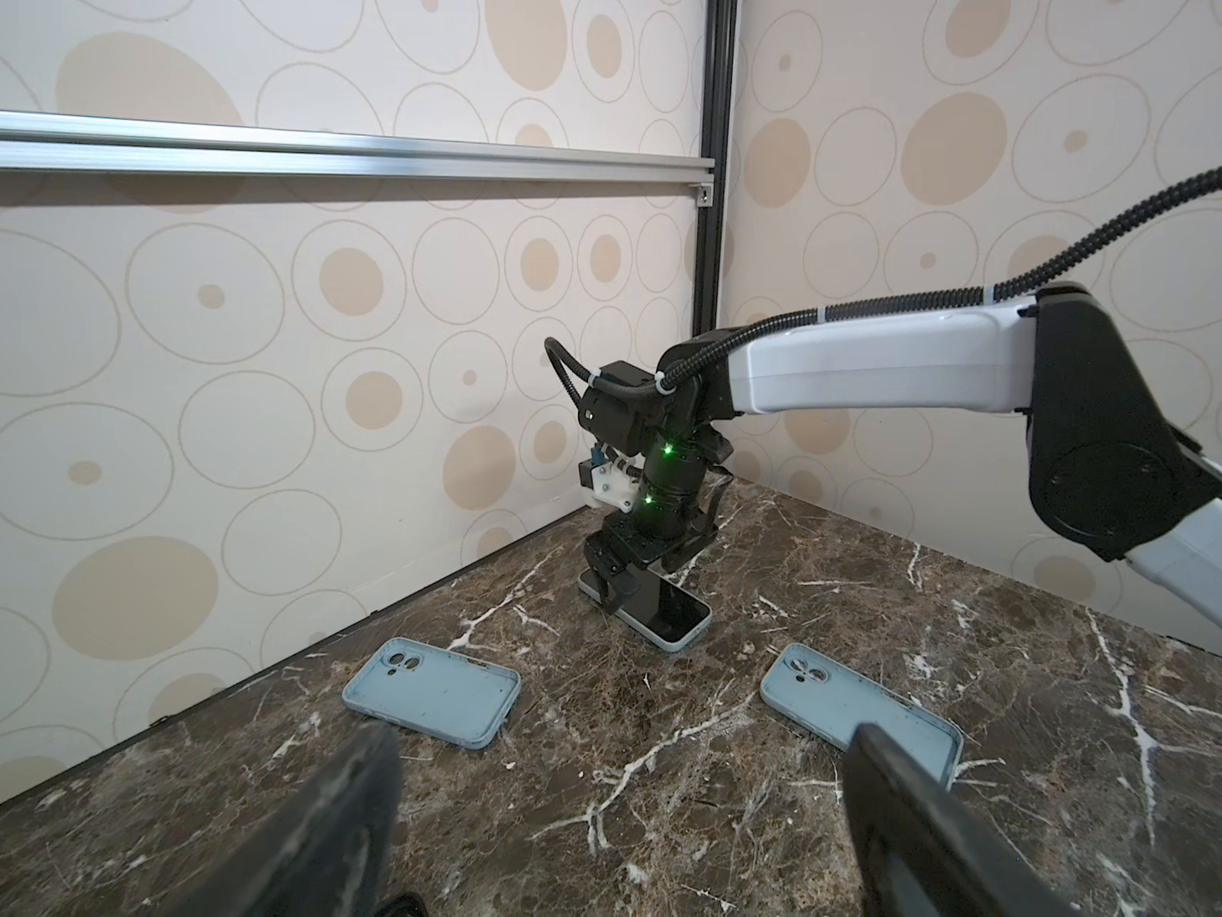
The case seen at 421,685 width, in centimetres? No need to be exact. 7 cm
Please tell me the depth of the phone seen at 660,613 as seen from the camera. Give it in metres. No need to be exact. 0.54 m
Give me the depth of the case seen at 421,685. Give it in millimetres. 469 mm
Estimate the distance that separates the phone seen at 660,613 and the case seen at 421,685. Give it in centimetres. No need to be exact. 24 cm
